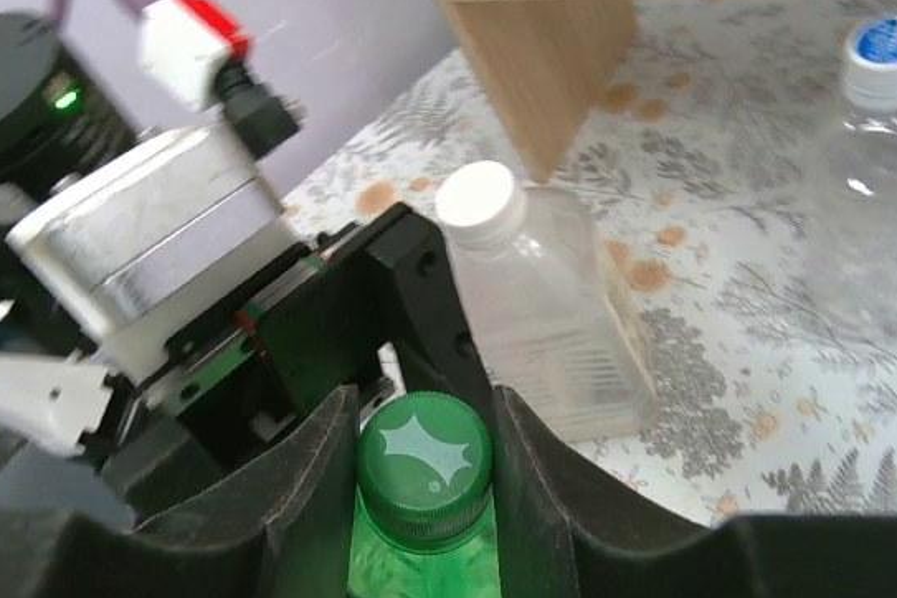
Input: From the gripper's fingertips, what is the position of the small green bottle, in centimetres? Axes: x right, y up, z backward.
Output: (-0.1, -4.4, -1.1)
